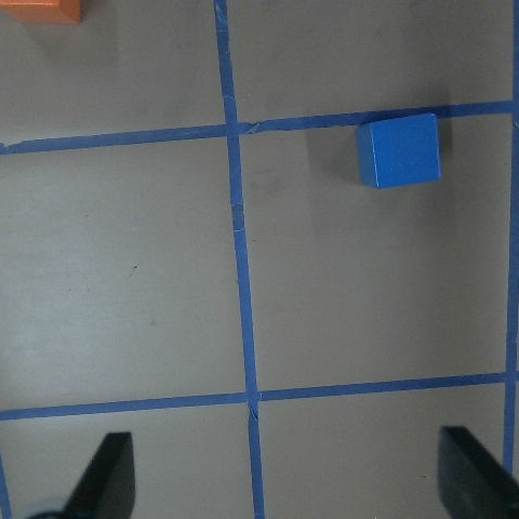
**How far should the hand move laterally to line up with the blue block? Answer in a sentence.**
With respect to the gripper tips, the lateral displacement of the blue block is 10.1 cm right.

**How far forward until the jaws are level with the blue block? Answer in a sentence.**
The forward distance from the fingertips along the tool axis to the blue block is 22.8 cm.

